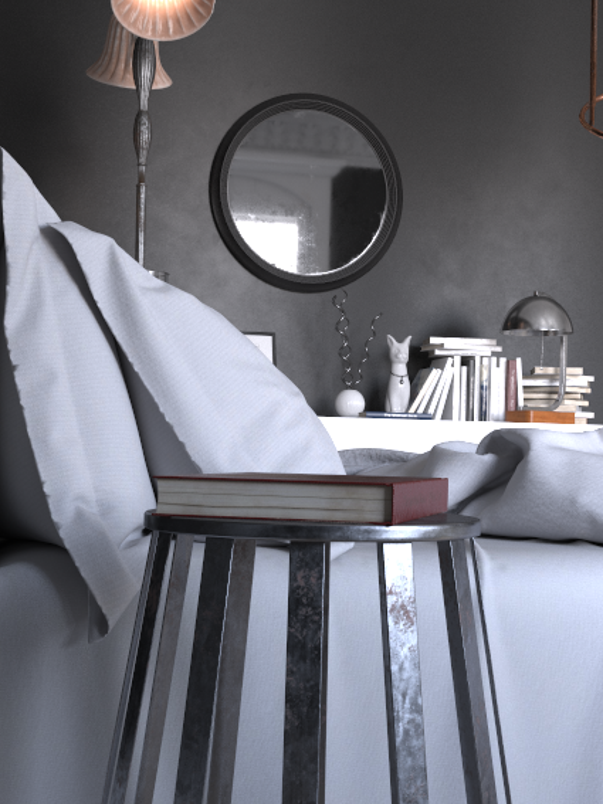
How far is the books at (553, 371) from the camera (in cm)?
593.4
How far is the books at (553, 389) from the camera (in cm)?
595.0
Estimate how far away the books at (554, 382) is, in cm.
595.6
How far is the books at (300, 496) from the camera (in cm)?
152.9
